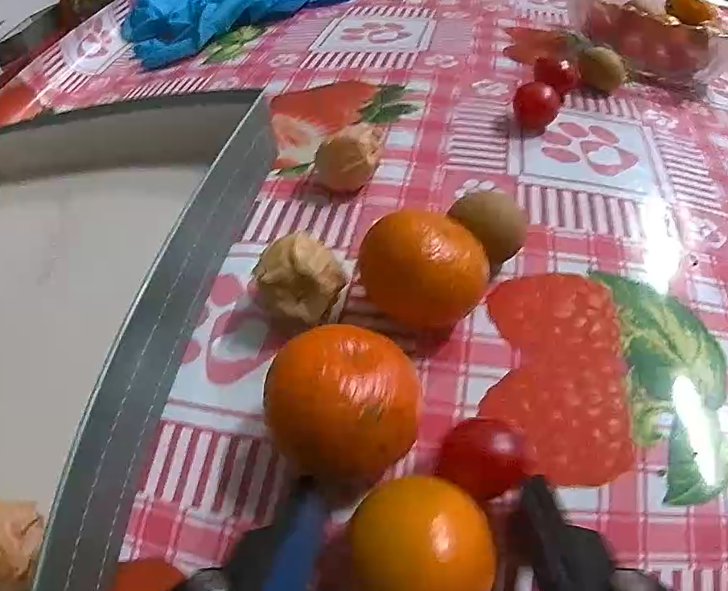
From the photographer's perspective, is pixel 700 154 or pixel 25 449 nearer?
pixel 25 449

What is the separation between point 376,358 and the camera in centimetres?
11.4

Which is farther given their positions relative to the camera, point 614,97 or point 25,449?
point 614,97

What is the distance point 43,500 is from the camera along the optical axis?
12.5 centimetres

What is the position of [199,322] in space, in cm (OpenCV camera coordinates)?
(-5.7, 0.8, 16.4)

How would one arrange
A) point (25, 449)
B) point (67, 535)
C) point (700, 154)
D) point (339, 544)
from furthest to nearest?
point (700, 154) > point (25, 449) > point (339, 544) > point (67, 535)

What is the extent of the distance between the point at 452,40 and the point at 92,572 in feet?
1.083

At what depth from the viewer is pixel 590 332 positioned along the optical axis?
0.481ft

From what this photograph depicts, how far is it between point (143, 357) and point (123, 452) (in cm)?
2.7

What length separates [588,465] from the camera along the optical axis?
0.393 feet

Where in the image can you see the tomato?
(482, 457)

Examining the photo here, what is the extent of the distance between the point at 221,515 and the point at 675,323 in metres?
0.156

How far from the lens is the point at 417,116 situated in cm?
23.2

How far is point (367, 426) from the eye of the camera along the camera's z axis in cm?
10.7

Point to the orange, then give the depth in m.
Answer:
[421, 552], 0.084 m

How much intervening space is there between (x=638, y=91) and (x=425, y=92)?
0.130 m

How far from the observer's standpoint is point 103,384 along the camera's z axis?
0.364 feet

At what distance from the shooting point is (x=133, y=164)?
225 millimetres

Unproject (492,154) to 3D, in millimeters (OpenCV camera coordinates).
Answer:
(55, -63, 208)
